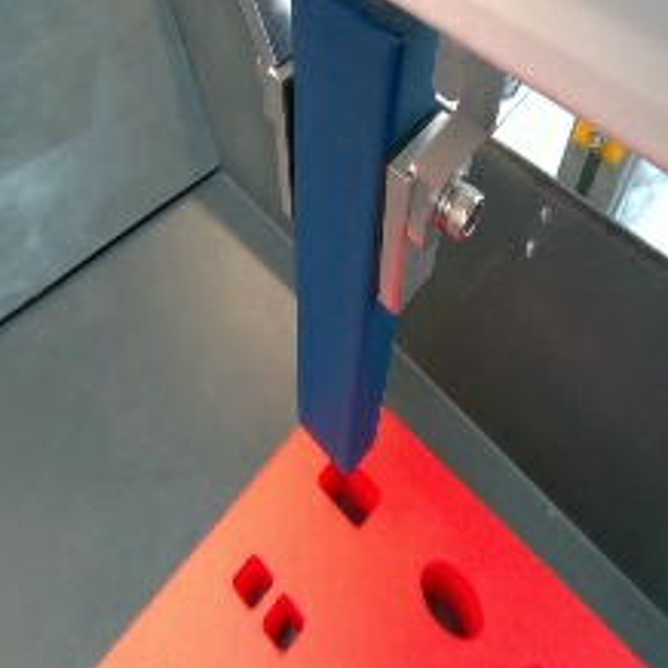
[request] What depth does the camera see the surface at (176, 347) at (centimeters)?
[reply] 40.4 cm.
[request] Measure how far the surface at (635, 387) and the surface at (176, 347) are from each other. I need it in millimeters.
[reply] 337 mm.
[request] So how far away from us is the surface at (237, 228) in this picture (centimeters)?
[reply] 47.4 cm.
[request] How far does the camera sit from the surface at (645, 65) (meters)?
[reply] 0.061 m.
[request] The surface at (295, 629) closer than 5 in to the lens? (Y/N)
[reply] N.
